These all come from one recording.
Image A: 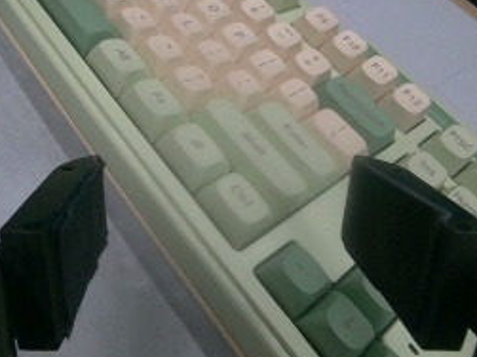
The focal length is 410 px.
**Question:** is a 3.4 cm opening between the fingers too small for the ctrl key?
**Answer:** No.

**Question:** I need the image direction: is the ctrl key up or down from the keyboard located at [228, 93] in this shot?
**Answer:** Down.

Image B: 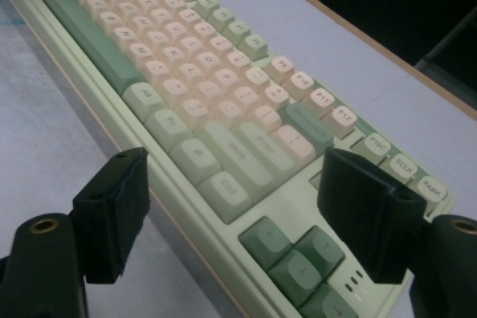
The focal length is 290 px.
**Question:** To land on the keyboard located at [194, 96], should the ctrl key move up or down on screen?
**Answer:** Up.

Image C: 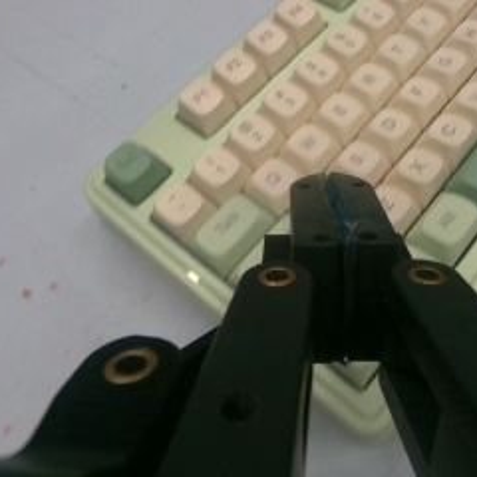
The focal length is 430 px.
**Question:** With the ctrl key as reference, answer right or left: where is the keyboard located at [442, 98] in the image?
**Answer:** Right.

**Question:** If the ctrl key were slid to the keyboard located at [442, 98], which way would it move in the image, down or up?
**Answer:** Up.

